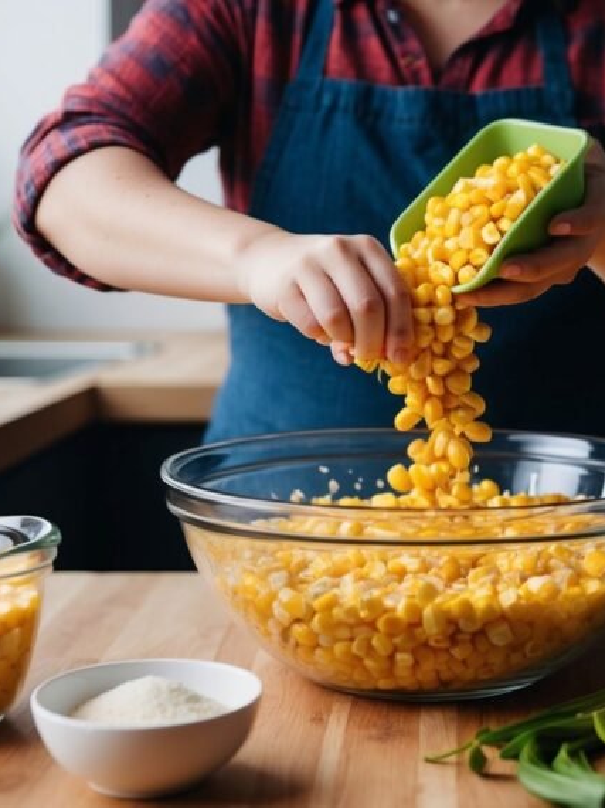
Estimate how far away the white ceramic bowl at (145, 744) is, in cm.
85.4
